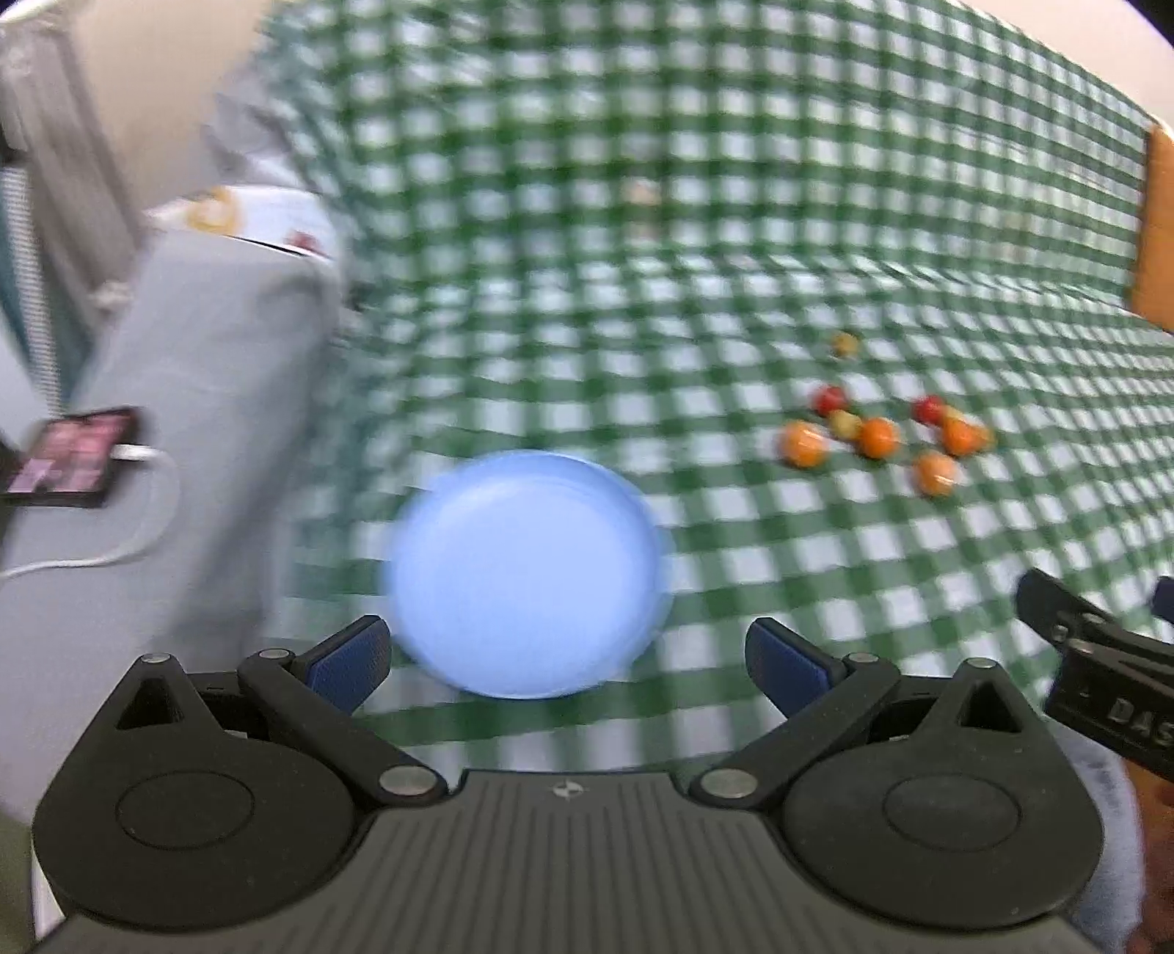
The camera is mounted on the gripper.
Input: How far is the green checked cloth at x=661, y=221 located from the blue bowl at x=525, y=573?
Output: 47.2 cm
